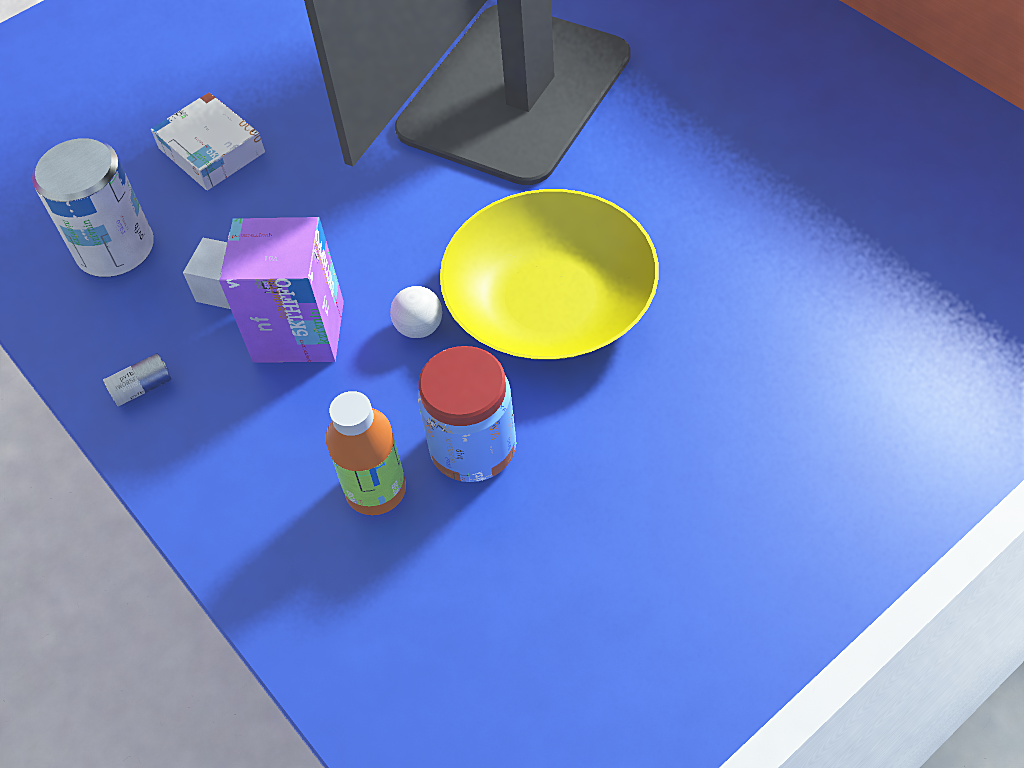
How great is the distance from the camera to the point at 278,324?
1.008 m

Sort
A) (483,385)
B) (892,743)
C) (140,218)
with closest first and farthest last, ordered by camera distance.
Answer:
(483,385), (892,743), (140,218)

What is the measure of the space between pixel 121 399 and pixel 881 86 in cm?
77.3

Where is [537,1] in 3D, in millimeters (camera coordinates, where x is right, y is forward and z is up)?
(23, 1115, 350)

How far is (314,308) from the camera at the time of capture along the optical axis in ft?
3.241

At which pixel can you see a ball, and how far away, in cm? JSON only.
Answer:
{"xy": [416, 312], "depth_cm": 102.5}

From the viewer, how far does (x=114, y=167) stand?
1.048 m

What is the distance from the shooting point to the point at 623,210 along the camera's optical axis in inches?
42.31

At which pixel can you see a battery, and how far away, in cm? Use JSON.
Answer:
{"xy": [137, 379], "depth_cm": 102.5}

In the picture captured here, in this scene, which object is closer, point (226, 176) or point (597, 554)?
point (597, 554)

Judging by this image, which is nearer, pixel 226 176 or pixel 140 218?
pixel 140 218

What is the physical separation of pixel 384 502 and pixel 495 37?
0.549 m

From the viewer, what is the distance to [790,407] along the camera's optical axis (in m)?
0.996

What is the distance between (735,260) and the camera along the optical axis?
1.085m

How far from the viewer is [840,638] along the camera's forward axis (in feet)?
2.897

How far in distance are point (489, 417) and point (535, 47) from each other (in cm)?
41.9

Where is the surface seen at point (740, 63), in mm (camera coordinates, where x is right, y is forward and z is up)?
(230, 1227, 322)

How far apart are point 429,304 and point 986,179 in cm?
52.7

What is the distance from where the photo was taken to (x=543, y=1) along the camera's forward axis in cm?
112.7
